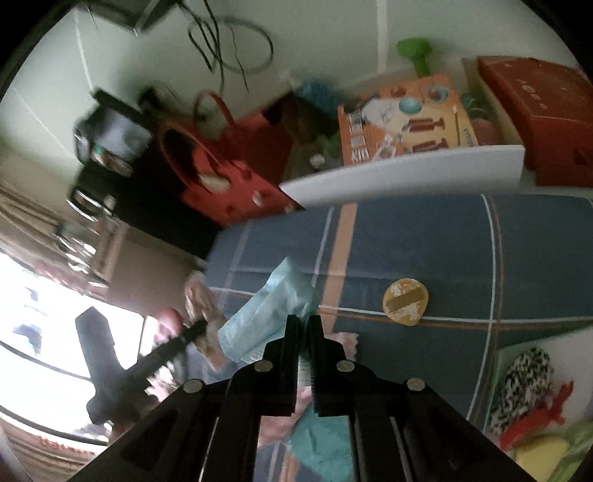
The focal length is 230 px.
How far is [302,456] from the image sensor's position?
0.15 meters

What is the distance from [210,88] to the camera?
45.9 cm

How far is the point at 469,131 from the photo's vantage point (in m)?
0.22

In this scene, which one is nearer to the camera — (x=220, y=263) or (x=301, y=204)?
(x=301, y=204)

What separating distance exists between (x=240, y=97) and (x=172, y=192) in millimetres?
312

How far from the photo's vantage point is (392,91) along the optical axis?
29.3 centimetres

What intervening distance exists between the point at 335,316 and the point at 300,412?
0.14 m

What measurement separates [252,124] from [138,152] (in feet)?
1.65

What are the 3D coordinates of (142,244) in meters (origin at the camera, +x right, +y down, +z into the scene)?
(-0.618, -0.068, 0.740)

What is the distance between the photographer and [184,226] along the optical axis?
55.7 centimetres

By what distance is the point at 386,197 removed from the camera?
1.050 feet

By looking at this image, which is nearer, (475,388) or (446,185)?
(475,388)

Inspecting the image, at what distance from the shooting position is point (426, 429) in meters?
0.04

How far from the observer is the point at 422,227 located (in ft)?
0.82

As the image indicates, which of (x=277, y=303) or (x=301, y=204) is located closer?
(x=277, y=303)

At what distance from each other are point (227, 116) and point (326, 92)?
0.23 metres

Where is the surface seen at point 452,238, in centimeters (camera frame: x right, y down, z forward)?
(17.6, -2.6, 22.0)
